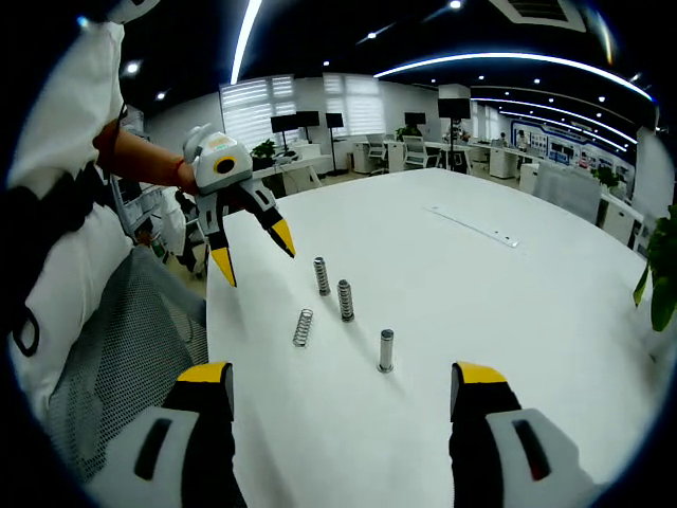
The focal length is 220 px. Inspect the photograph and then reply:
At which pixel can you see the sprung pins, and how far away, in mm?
(346, 301), 263 mm

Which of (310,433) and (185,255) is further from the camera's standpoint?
(185,255)

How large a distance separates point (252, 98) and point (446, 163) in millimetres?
4003

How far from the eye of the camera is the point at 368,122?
15.253 ft

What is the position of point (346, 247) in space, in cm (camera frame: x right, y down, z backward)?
(0.7, -2.9, -44.8)

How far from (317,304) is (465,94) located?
650.1cm

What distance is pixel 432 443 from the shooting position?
13.6 centimetres

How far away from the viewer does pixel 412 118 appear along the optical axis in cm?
466.7

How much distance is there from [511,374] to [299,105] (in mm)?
5195

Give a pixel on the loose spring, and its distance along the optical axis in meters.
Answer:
[303,328], 0.272 meters

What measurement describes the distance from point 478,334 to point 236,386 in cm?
29.5

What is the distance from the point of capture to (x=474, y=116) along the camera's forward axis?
4878 millimetres

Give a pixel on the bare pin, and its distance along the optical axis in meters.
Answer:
[386,350], 0.193 meters

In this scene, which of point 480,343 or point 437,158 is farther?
point 437,158

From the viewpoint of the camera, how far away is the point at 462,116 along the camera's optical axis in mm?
2549

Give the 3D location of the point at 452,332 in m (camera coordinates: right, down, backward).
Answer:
(0.134, 0.087, -0.240)

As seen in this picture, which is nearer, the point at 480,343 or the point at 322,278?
the point at 480,343

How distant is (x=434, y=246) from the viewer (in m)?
0.416

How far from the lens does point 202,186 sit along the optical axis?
229mm

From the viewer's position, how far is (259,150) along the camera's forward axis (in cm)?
274.0
